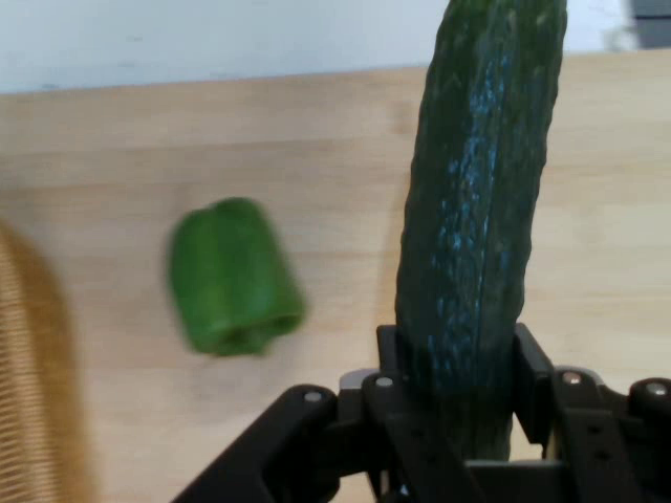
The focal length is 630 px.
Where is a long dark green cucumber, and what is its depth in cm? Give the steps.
Position in the image: (485, 114)
Endpoints: (404, 214), (529, 231)
Size in pixels = sqrt((529 - 404)**2 + (231 - 214)**2) = 126 px
Actual size ~ 3.1 cm
Distance = focal length * actual size / size in pixels = 630 * 3.1 / 126 = 15.5 cm
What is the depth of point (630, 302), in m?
0.34
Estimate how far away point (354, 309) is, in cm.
37.2
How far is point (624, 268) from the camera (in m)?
0.35
